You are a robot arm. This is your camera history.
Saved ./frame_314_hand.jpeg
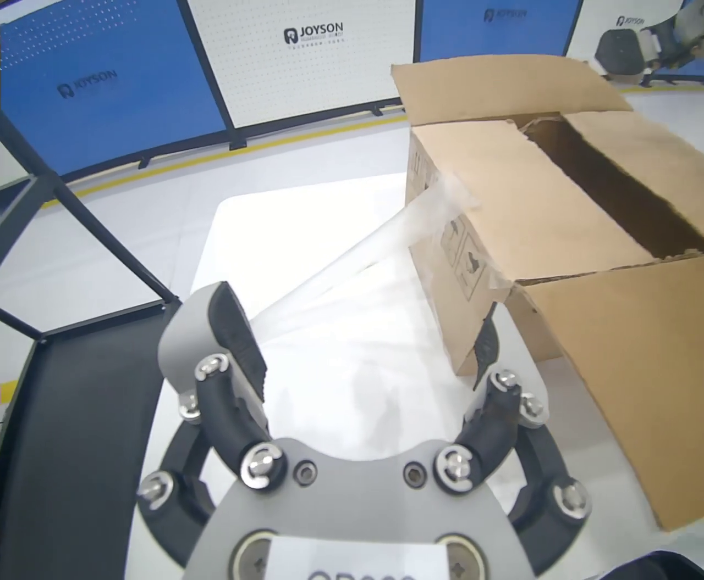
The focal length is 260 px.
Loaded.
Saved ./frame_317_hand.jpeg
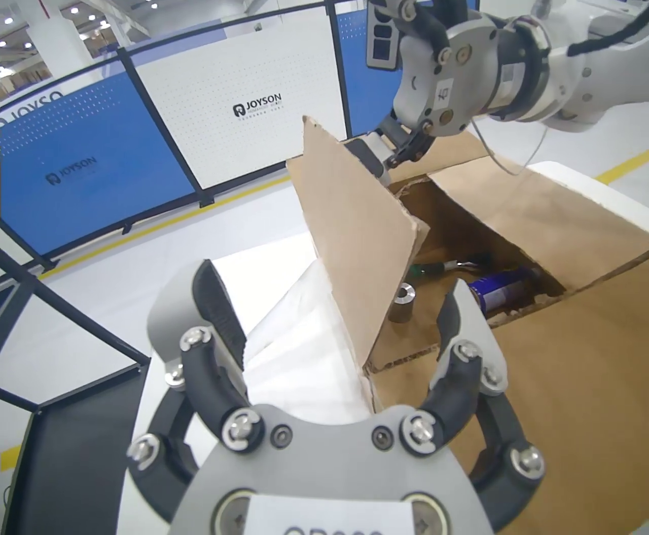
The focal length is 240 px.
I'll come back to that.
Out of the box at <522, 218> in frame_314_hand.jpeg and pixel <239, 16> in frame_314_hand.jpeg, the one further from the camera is pixel <239, 16> in frame_314_hand.jpeg.
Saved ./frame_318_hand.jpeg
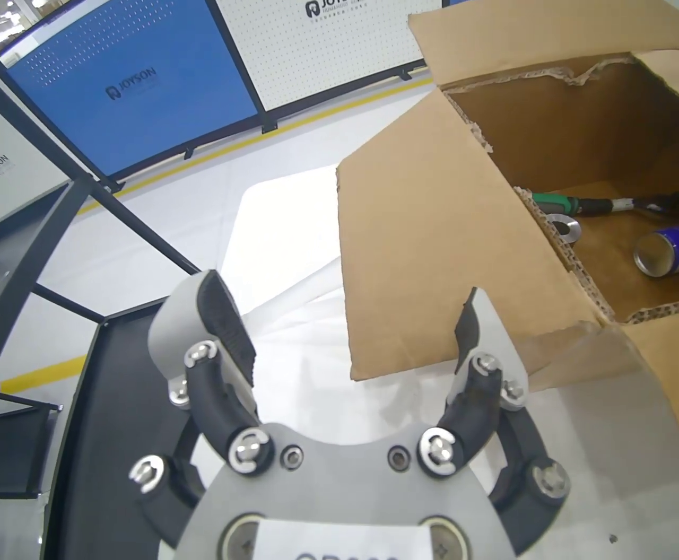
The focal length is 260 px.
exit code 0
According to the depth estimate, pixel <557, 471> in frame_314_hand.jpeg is 7 centimetres from the camera.
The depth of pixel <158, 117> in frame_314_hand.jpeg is 179 centimetres.
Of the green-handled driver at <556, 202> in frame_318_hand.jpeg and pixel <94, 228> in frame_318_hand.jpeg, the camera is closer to the green-handled driver at <556, 202> in frame_318_hand.jpeg.
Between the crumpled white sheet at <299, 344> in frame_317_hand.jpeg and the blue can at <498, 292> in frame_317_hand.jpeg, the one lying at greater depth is the crumpled white sheet.
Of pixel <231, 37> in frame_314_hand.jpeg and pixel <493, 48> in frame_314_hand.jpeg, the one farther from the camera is pixel <493, 48> in frame_314_hand.jpeg.
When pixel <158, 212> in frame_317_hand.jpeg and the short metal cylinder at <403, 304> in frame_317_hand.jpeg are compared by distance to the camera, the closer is the short metal cylinder at <403, 304> in frame_317_hand.jpeg.
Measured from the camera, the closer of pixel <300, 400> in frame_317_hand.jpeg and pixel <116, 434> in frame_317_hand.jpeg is pixel <300, 400> in frame_317_hand.jpeg.
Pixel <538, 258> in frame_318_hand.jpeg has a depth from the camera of 12 centimetres.
